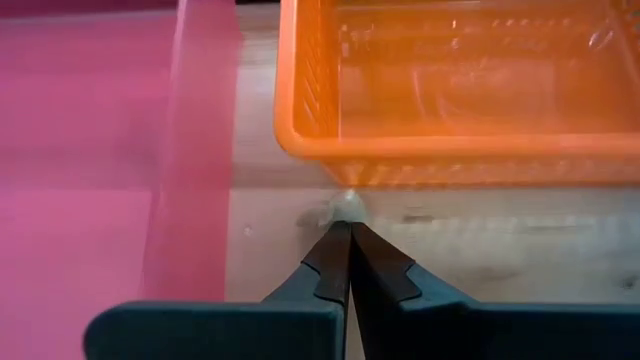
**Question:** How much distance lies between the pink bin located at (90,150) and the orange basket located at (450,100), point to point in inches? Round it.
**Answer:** 6 inches.

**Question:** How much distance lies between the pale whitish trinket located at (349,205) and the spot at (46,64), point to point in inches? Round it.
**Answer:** 6 inches.

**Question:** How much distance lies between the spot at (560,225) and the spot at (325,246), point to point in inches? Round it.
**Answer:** 4 inches.

